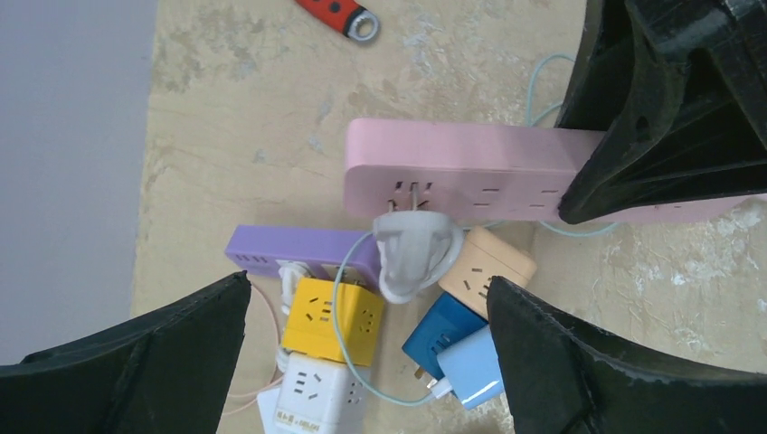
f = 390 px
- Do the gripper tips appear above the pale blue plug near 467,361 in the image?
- Yep.
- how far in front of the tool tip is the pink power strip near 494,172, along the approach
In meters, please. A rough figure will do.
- 0.04 m in the pointing direction.
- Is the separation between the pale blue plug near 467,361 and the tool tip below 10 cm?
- nope
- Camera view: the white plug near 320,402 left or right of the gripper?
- Easy: left.
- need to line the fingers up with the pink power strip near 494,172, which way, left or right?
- Looks like right.
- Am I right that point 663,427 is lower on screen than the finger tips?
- Yep.
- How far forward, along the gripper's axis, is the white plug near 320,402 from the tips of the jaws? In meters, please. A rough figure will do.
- 0.01 m from the fingertips.
